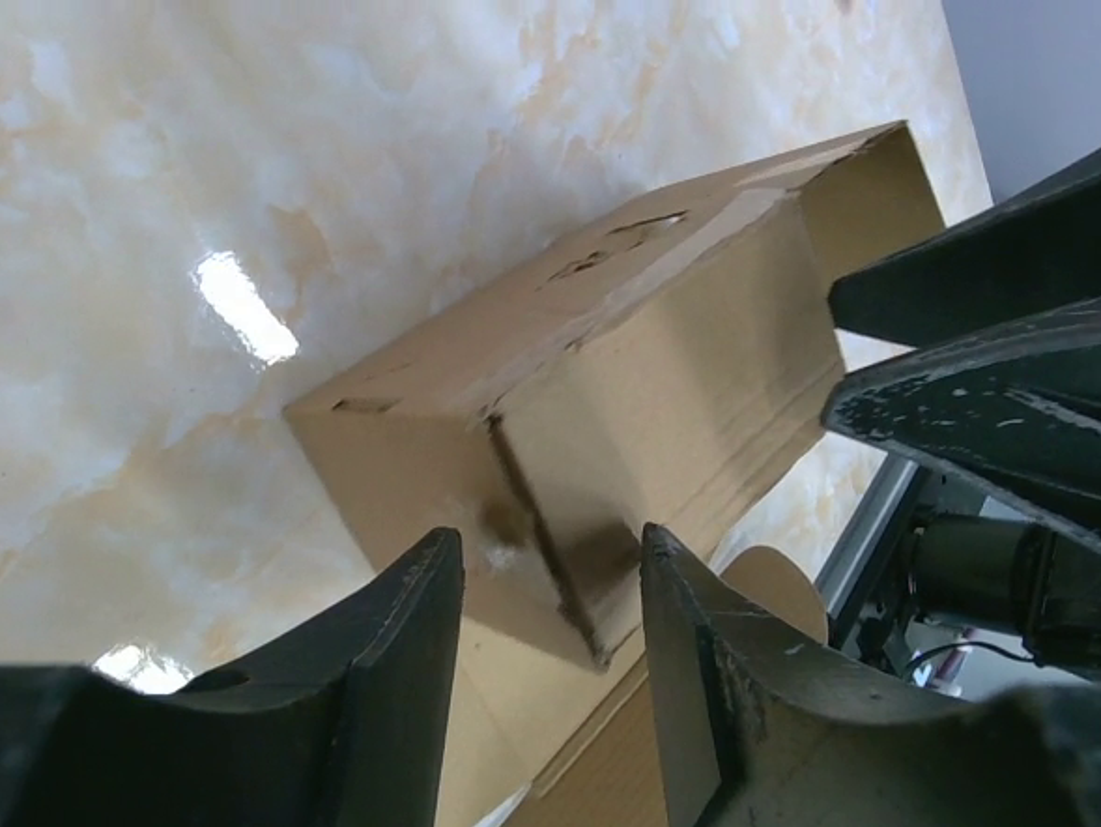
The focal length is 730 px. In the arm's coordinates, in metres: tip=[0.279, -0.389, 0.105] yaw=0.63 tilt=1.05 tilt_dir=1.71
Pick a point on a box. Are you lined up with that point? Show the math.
Box: at (643, 373)
Spot straight below the gripper: (548, 544)
Error right in the picture ~ 0.015 m
Error up in the picture ~ 0.035 m
Picture right, in the arm's axes = (cos(yaw), sin(yaw)) = (cos(0.63), sin(0.63)) = (0.808, 0.589)
Picture up, in the arm's axes = (-sin(yaw), cos(yaw)) = (-0.589, 0.808)
Move = error right * picture right + error up * picture up = 0.015 * (0.808, 0.589) + 0.035 * (-0.589, 0.808) = (-0.008, 0.037) m
Target = tip + move = (0.279, -0.389) + (-0.008, 0.037) = (0.271, -0.352) m
Length of the move = sqrt((-0.008)**2 + 0.037**2) = 0.038 m
Lined up (within 0.02 m)? 0.038 >= 0.02, so no
